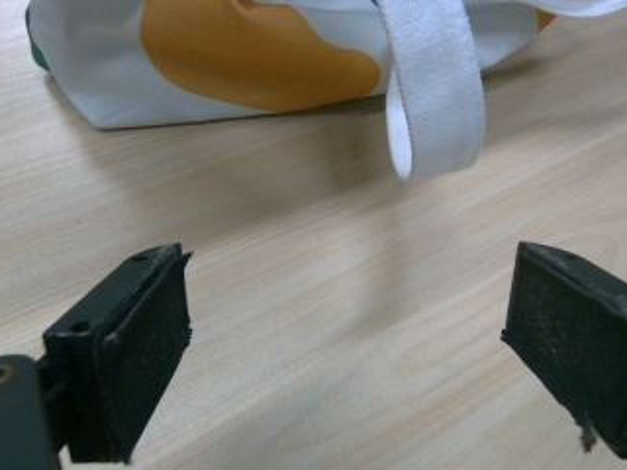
Operator: Less than 16 centimetres from the camera: is that where the spot at x=547, y=32 is?
Robot: No.
Operator: Measured from the camera, is the spot at x=553, y=51 farther than the spot at x=236, y=412?
Robot: Yes.
Operator: Quick one: the spot at x=588, y=404 or the spot at x=102, y=145, which is farther out from the camera?
Robot: Seen from the camera, of the spot at x=102, y=145 and the spot at x=588, y=404 the further one is the spot at x=102, y=145.
